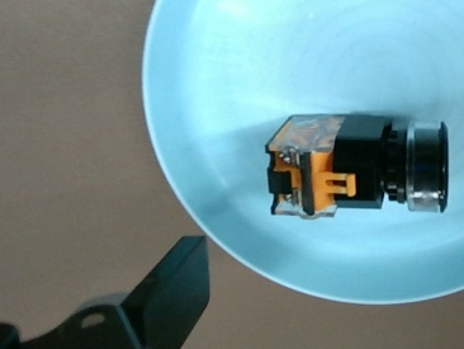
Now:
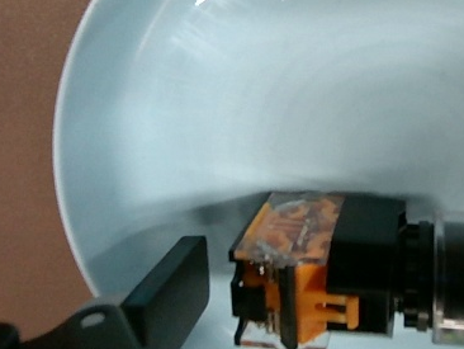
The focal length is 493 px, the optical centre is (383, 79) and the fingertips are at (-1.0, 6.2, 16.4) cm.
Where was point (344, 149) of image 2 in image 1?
[345, 82]
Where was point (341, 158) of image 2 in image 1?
[343, 89]
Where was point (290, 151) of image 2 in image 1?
[306, 85]
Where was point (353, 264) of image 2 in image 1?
[351, 152]
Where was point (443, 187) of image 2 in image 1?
[419, 110]
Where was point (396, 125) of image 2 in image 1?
[382, 63]
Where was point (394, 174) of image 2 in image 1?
[382, 100]
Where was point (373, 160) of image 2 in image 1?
[366, 90]
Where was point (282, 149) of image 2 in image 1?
[299, 83]
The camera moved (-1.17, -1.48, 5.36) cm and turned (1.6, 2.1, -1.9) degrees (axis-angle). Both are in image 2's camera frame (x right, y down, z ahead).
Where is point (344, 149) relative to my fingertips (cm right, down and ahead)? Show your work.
Match in image 1: (345, 82)
Lens distortion: small
Without the rotation = (345, 82) rotated by (-1.6, -2.1, 1.9) degrees = (326, 94)
Parallax in y = 94 - 149 = -55 px
Pixels from centre = 94 - 79 = 15 px
Depth = (focal length × move down - pixels from centre × move ahead) / parallax = (493 × (-1.48) - 15 × 5.36) / (-55) = (-729.64 - 80.4) / (-55) = -810.04 / (-55) = 14.7 cm
Right of the camera = (x - centre x) × depth / focal length = (344 - 383) × 14.7 / 493 = -1.2 cm
Down from the camera = (y - centre y) × depth / focal length = (149 - 79) × 14.7 / 493 = 2.1 cm
From the fingertips = (right, down, depth) - fingertips = (-1.2, 2.1, 14.7) - (-1.0, 6.2, 16.4) = (-0.2, -4.1, -1.7) cm
Would closing now pinch that exact spot? no
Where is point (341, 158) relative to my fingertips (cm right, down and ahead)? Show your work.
Match in image 1: (343, 89)
Lens distortion: small
Without the rotation = (343, 89) rotated by (-1.6, -2.1, 1.9) degrees = (324, 101)
Parallax in y = 101 - 158 = -57 px
Pixels from centre = 101 - 79 = 22 px
Depth = (focal length × move down - pixels from centre × move ahead) / parallax = (493 × (-1.48) - 22 × 5.36) / (-57) = (-729.64 - 117.92) / (-57) = -847.56 / (-57) = 14.9 cm
Right of the camera = (x - centre x) × depth / focal length = (341 - 383) × 14.9 / 493 = -1.3 cm
Down from the camera = (y - centre y) × depth / focal length = (158 - 79) × 14.9 / 493 = 2.4 cm
From the fingertips = (right, down, depth) - fingertips = (-1.3, 2.4, 14.9) - (-1.0, 6.2, 16.4) = (-0.3, -3.8, -1.5) cm
Would closing now pinch that exact spot? no
